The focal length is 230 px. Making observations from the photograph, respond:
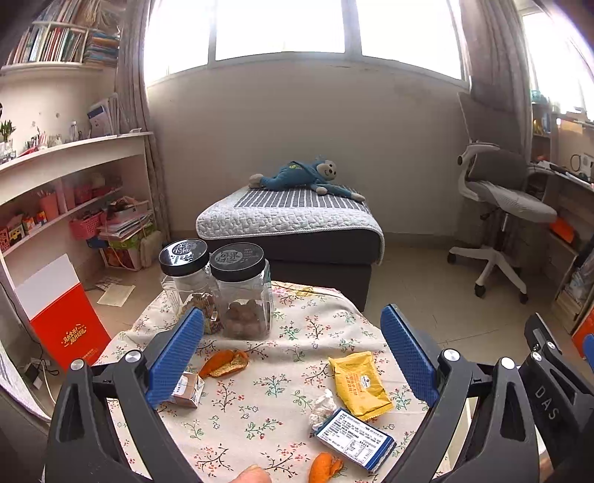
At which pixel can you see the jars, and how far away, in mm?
(243,294), 346 mm

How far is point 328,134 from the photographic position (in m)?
1.059

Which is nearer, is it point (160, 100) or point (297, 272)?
point (297, 272)

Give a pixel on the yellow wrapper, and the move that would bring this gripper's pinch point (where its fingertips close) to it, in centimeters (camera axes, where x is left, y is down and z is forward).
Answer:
(359, 386), offset (-10.1, 17.7, 15.7)

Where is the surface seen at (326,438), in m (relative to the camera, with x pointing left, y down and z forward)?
(-0.042, 0.242, 0.211)

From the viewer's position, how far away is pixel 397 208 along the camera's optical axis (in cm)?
119.6

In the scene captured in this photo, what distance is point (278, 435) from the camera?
229 millimetres

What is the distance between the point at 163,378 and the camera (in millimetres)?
65

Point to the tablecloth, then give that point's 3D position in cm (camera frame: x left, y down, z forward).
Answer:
(282, 405), at (1.4, 23.2, 27.5)

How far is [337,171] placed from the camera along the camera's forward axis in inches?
44.98

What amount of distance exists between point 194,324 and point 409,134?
1.296m

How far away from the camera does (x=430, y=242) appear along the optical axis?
1245 millimetres

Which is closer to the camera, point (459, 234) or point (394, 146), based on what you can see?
point (394, 146)

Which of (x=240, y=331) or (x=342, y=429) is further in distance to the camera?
(x=240, y=331)

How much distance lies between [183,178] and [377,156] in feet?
3.597

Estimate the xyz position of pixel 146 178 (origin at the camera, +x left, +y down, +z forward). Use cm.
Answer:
(84.4, -39.2, 108.8)

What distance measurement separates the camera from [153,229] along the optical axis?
115.3 cm

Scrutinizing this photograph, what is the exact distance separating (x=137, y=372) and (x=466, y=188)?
4.327 feet

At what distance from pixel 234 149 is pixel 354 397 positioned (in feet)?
3.911

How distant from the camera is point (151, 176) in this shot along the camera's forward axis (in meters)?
1.119
